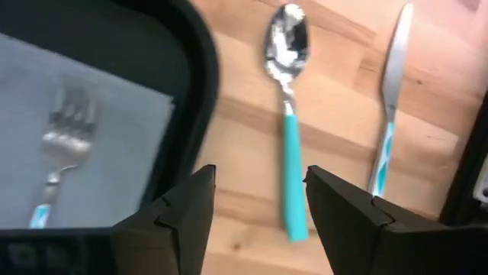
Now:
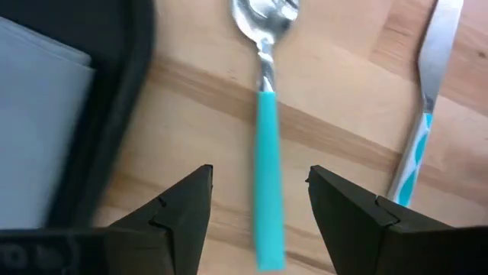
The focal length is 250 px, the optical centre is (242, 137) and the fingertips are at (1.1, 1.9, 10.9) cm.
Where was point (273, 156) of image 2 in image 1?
[296, 159]
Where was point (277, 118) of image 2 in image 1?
[298, 132]
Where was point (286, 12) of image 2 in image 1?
[300, 61]
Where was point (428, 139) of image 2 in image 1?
[393, 140]
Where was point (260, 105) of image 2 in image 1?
[286, 124]
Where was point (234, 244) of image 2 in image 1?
[270, 226]
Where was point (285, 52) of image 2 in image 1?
[299, 86]
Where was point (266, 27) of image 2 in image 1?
[286, 70]
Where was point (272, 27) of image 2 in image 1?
[290, 71]
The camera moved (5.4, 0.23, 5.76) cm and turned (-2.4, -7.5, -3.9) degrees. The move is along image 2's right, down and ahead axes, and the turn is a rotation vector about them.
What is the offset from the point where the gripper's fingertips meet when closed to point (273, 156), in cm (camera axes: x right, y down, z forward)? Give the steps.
Match in image 1: (296, 159)
Lens distortion: small
Corrected for the turn = (296, 159) rotated by (2.4, 7.5, 3.9) degrees = (330, 154)
Parallax in x = 330 − 273 = 57 px
Pixels from centre = 330 − 242 = 88 px
Depth = (focal length × move right − pixels from centre × move ahead) / parallax = (250 × 5.4 − 88 × 5.76) / 57 = (1350 − 506.88) / 57 = 843.12 / 57 = 14.8 cm
Right of the camera = (x − centre x) × depth / focal length = (273 − 242) × 14.8 / 250 = 1.8 cm
Down from the camera = (y − centre y) × depth / focal length = (156 − 137) × 14.8 / 250 = 1.1 cm
Offset = (right, down, depth) − fingertips = (1.8, 1.1, 14.8) − (1.1, 1.9, 10.9) = (0.7, -0.8, 3.9) cm
Between the fingers? no
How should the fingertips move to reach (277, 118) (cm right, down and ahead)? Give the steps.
Match in image 1: (298, 132)
Lens distortion: small
Corrected for the turn = (298, 132) rotated by (2.4, 7.5, 3.9) degrees = (334, 126)
Parallax in x = 334 − 277 = 57 px
Pixels from centre = 334 − 242 = 92 px
Depth = (focal length × move right − pixels from centre × move ahead) / parallax = (250 × 5.4 − 92 × 5.76) / 57 = (1350 − 529.92) / 57 = 820.08 / 57 = 14.4 cm
Right of the camera = (x − centre x) × depth / focal length = (277 − 242) × 14.4 / 250 = 2.0 cm
Down from the camera = (y − centre y) × depth / focal length = (118 − 137) × 14.4 / 250 = -1.1 cm
Offset = (right, down, depth) − fingertips = (2.0, -1.1, 14.4) − (1.1, 1.9, 10.9) = (0.9, -3.0, 3.5) cm
Between the fingers? no
